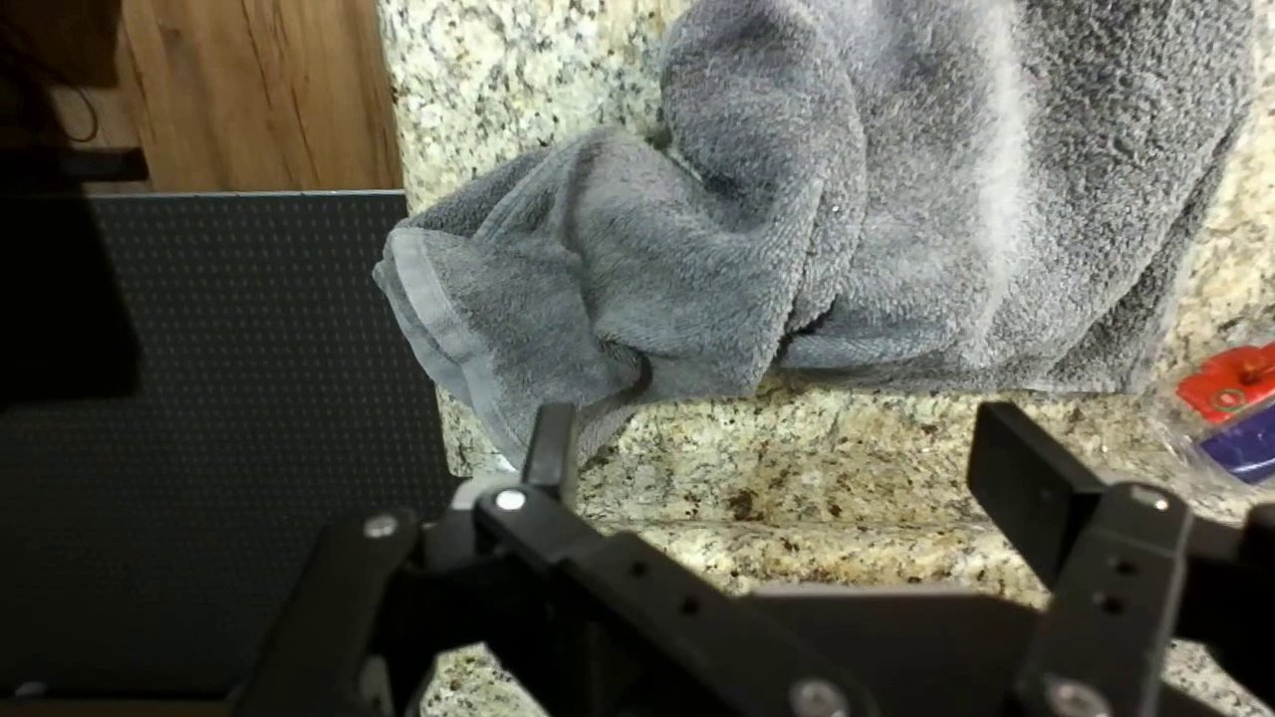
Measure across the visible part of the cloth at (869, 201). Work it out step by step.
Actual size: about 47.5 cm
Opposite edges: (376, 265), (1228, 155)
Apparent size = sqrt((1228 - 376)^2 + (265 - 155)^2) = 859 px
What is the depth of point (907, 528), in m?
0.40
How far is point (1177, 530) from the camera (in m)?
0.11
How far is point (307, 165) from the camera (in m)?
1.28
